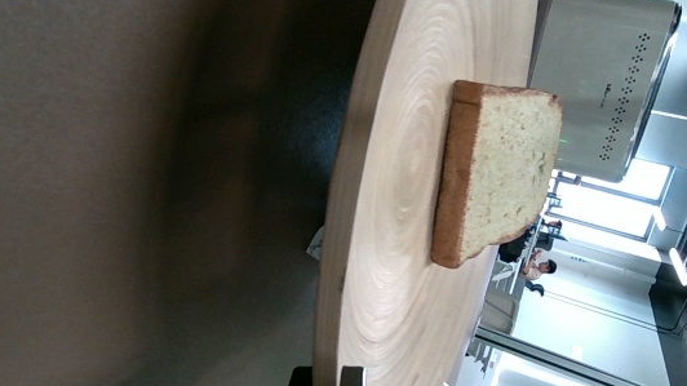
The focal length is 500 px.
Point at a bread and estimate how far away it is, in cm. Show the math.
Pixel: (504, 129)
Edge pixels: (487, 244), (509, 88)
Apparent size = √((509 − 487)² + (244 − 88)²) = 158 px
Physical size ≈ 7.6 cm
Distance = focal length × physical size ÷ apparent size = 500 × 7.6 ÷ 158 = 24.1 cm
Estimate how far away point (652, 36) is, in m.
0.60
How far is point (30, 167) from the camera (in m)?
0.10
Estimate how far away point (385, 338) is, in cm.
20.8
